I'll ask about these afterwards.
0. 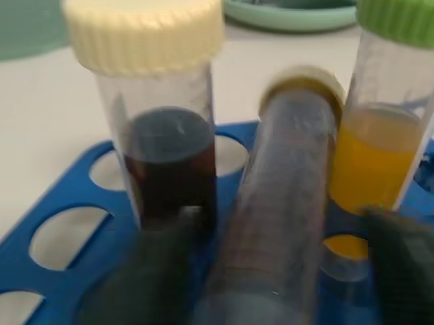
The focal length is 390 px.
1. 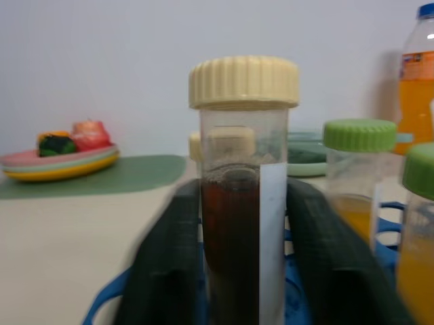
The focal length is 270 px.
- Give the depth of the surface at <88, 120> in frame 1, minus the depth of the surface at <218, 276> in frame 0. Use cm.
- 47.0 cm.
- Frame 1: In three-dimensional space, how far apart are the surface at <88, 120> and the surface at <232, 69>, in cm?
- 56.8 cm.
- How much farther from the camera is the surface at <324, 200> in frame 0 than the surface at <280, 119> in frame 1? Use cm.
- 3.2 cm.
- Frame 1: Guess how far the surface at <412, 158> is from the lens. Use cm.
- 8.2 cm.
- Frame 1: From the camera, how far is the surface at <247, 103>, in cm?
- 7.5 cm.
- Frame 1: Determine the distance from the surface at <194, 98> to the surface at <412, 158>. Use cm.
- 7.0 cm.
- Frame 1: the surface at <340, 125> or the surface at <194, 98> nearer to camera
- The surface at <194, 98>.
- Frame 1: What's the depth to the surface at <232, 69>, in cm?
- 7.2 cm.
